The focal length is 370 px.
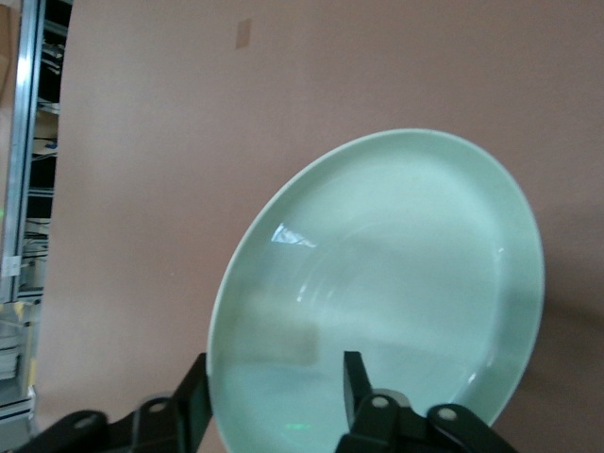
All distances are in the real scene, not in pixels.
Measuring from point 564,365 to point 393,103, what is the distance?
0.639 ft

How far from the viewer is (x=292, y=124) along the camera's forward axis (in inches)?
13.21

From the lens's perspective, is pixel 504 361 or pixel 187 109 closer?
pixel 504 361

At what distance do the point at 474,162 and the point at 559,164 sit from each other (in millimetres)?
68

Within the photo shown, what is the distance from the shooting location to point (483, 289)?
0.625 ft

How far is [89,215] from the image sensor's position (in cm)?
71.1

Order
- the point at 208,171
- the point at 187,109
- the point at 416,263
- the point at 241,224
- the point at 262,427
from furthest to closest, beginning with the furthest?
the point at 187,109, the point at 208,171, the point at 241,224, the point at 416,263, the point at 262,427

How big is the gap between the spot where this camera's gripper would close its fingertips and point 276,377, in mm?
12

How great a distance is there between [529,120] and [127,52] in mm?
609

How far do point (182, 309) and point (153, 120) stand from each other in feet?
0.90

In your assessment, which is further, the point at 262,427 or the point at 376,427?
the point at 262,427

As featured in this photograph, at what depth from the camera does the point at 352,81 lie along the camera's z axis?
290mm

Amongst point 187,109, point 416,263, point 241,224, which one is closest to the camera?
point 416,263

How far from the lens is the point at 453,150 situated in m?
0.16

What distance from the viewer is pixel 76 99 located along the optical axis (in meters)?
0.77

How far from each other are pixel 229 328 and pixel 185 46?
430 millimetres

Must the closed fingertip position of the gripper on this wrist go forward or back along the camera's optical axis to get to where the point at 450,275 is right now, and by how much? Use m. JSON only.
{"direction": "forward", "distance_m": 0.022}

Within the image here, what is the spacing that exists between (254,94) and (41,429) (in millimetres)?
1081

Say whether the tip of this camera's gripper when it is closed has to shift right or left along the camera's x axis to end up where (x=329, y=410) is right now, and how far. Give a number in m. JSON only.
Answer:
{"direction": "right", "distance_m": 0.022}

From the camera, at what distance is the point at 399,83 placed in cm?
26.3

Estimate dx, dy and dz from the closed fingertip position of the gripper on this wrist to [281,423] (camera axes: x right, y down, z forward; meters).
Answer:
(0.000, 0.027, 0.003)

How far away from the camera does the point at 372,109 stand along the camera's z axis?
0.28m

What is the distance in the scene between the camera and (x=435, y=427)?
0.10 m

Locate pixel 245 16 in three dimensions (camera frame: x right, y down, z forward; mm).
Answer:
(-62, -226, 383)

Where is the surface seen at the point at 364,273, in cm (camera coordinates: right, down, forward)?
(3.0, 2.1, 18.3)

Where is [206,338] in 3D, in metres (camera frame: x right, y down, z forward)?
(-0.116, 0.126, 0.428)

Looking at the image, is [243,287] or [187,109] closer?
[243,287]
